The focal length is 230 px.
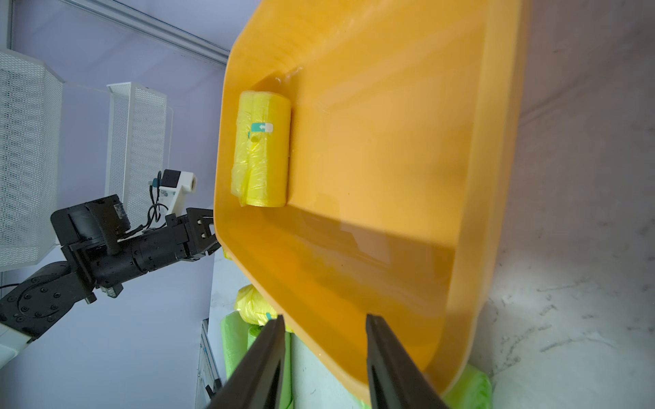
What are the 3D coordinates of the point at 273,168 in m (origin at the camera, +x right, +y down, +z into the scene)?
(-0.063, -0.038, 0.287)

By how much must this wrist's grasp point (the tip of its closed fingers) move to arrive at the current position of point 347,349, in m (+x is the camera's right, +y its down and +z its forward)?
(0.012, 0.023, 0.027)

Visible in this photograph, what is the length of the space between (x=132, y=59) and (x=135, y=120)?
0.215 metres

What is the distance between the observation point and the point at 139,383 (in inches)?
24.65

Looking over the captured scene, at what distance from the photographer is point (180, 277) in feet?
2.141

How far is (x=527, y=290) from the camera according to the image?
0.113 m

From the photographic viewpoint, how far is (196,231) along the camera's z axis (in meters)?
0.357

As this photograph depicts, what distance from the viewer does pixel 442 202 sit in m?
0.146

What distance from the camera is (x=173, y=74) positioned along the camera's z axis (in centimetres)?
58.6

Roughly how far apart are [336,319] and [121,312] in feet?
2.330

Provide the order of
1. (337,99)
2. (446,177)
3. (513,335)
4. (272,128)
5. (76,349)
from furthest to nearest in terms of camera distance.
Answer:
(76,349)
(272,128)
(337,99)
(446,177)
(513,335)

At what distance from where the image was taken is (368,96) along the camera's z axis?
0.201 m

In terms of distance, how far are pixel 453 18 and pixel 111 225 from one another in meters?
0.441

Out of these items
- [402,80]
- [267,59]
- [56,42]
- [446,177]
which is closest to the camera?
[446,177]

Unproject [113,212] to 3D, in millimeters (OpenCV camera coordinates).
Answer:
(-301, 16, 329)

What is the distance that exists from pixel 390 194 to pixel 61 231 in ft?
1.339

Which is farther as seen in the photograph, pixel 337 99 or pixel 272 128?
pixel 272 128

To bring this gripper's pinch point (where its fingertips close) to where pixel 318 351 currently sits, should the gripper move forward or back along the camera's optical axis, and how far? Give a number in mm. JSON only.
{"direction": "forward", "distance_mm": 29}

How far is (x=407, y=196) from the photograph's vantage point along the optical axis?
166 millimetres

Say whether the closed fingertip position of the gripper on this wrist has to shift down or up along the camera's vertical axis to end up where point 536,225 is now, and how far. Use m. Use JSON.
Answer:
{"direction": "up", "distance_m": 0.039}

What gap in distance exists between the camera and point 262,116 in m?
0.278

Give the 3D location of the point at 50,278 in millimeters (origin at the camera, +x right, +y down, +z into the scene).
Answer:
(-346, 93, 291)

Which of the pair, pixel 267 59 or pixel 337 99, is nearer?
pixel 337 99

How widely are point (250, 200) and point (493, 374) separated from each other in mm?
259

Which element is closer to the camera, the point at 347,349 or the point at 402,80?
the point at 347,349

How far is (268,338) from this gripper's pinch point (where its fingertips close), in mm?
25

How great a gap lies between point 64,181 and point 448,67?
2.322 ft
